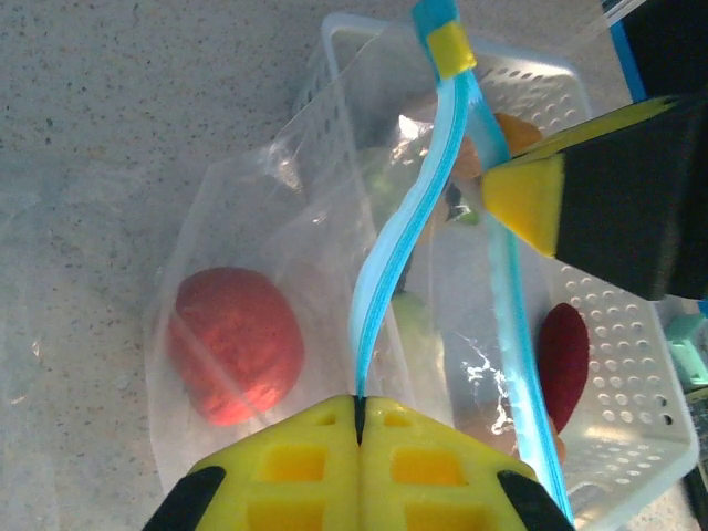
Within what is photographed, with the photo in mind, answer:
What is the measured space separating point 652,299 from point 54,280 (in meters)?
0.27

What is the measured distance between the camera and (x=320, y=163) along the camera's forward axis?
278 millimetres

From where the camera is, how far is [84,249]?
23.7 cm

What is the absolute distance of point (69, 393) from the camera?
8.59 inches

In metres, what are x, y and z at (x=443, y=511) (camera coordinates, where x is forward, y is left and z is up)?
(0.058, -0.012, -0.034)

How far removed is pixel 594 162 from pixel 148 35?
0.29 m

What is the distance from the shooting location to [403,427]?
7.7 cm

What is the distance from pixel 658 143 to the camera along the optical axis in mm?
118

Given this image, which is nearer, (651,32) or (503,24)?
(503,24)

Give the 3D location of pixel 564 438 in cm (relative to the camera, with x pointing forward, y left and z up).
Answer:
(36.5, -18.0, -14.9)

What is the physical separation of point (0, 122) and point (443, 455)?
28.4cm

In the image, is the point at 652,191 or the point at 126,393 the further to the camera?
the point at 126,393

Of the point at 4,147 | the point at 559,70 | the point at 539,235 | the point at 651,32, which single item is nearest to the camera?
the point at 539,235

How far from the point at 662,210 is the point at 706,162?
17mm

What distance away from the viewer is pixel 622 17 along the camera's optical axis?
63.5 centimetres

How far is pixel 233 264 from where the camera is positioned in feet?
0.90

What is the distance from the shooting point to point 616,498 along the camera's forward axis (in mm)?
275

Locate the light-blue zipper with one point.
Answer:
(386, 264)
